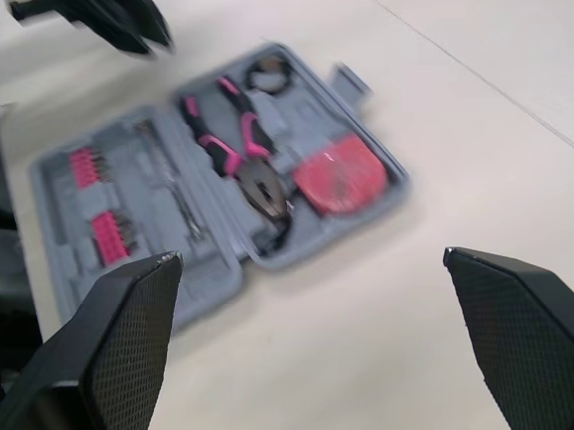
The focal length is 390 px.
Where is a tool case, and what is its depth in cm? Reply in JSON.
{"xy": [102, 185], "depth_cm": 30.4}
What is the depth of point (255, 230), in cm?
26.4
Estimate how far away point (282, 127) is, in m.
0.307
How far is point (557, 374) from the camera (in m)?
0.062
